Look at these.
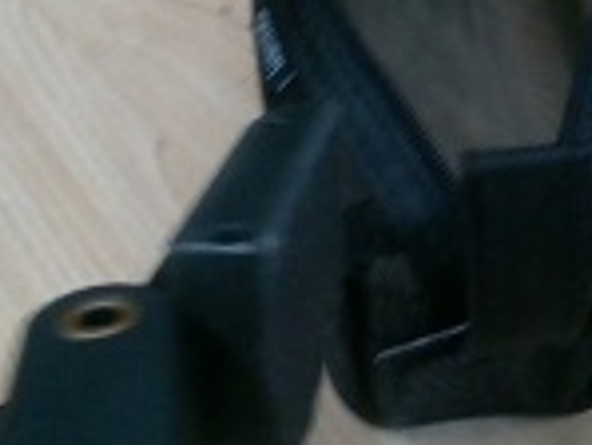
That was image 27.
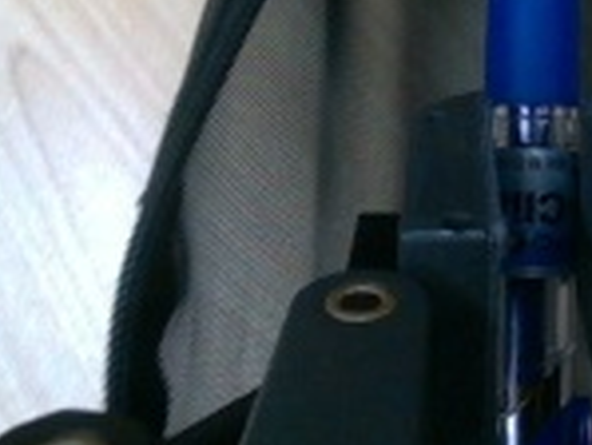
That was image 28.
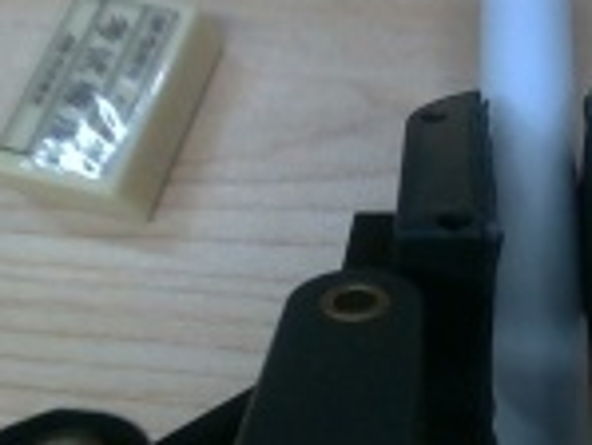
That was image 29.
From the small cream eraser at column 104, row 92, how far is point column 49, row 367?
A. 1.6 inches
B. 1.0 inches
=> A.
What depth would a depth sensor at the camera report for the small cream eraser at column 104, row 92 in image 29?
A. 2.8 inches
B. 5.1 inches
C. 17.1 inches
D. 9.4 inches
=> B.
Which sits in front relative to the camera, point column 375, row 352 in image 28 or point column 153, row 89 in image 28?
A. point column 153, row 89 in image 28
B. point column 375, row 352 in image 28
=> B.
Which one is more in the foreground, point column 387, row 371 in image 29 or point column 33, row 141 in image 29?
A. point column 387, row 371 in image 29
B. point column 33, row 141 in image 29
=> A.
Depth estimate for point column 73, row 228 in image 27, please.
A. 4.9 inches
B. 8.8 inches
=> B.
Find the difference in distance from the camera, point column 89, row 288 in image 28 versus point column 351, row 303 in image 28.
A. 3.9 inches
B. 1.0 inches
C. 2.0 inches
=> A.
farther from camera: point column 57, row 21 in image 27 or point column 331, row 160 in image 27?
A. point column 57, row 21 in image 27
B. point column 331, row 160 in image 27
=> A.
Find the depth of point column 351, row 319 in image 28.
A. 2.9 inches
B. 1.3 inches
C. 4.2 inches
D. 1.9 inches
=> A.
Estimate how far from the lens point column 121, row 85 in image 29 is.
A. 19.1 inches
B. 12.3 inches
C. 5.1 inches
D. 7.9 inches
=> C.
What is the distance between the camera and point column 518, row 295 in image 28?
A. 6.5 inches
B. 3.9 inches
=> B.
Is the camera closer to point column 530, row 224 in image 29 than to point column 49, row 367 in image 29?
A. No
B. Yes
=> B.
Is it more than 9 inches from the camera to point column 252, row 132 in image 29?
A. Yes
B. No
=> B.
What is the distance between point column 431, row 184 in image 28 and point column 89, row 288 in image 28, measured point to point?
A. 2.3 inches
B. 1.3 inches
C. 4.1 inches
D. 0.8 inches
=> C.
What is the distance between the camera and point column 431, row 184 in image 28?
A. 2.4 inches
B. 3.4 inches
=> B.
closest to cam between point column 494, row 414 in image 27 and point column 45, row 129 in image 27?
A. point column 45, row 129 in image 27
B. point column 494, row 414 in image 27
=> B.
